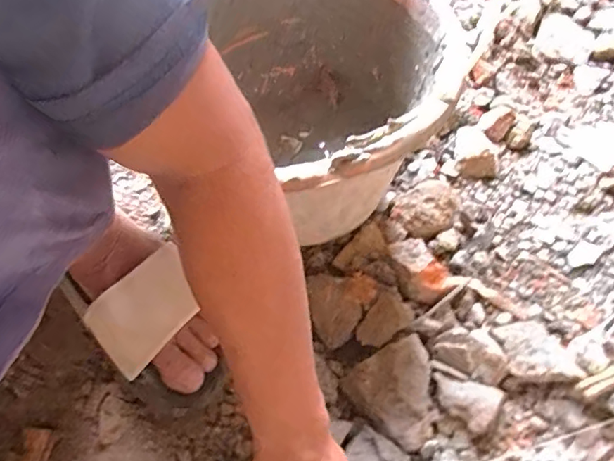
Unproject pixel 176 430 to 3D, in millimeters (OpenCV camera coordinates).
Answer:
(-120, 184, 489)

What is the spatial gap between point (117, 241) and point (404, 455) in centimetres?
32.8

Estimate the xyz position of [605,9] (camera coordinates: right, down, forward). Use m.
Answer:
(0.415, -0.307, 0.715)

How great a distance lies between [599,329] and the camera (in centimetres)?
51.7

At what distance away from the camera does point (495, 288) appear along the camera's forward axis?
0.56 meters

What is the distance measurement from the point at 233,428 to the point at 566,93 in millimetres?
587

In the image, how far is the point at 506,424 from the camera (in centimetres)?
49.9

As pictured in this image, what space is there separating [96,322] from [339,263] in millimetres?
246

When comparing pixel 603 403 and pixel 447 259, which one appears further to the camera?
pixel 447 259

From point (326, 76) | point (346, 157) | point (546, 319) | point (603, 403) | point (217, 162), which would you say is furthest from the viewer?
point (326, 76)

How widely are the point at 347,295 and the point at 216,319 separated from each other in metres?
0.23

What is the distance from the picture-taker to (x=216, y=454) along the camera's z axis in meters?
0.48

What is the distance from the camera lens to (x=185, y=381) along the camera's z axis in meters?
0.49

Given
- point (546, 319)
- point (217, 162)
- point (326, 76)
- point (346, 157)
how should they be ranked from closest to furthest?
point (217, 162) < point (346, 157) < point (546, 319) < point (326, 76)

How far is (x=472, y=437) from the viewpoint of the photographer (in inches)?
19.22

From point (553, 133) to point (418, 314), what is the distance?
12.30 inches

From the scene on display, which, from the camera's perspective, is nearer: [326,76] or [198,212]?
[198,212]

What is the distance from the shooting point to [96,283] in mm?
488

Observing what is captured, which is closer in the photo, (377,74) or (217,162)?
(217,162)

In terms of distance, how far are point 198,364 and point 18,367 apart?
17.5 centimetres

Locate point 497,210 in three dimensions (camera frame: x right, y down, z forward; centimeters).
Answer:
(22.0, -2.3, 60.0)

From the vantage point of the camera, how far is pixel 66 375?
504 mm

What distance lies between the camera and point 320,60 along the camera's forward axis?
0.59 metres
